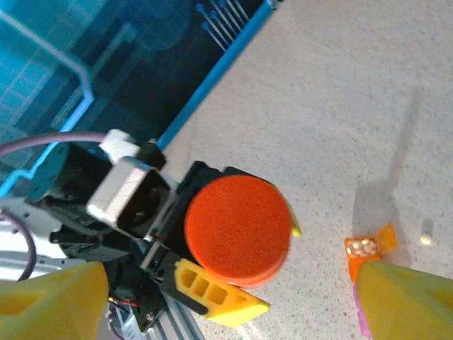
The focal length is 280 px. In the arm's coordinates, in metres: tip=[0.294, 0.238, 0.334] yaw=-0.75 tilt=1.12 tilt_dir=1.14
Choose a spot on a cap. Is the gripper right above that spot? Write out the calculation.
Cap: at (237, 230)
Going straight down, the gripper lands at: (384, 325)
Gap right in the picture: about -0.012 m
Gap up in the picture: about 0.026 m
Picture right, in the arm's axes = (cos(yaw), sin(yaw)) = (cos(-0.75), sin(-0.75)) = (0.732, -0.682)
Picture up, in the arm's axes = (-sin(yaw), cos(yaw)) = (0.682, 0.732)
Move = gap right * picture right + gap up * picture up = -0.012 * (0.732, -0.682) + 0.026 * (0.682, 0.732) = (0.009, 0.027) m
Goal = tip + move = (0.294, 0.238) + (0.009, 0.027) = (0.303, 0.265) m
Length of the move = sqrt(0.009^2 + 0.027^2) = 0.028 m
Lined up (within 0.02 m)? 0.028 >= 0.02, so no
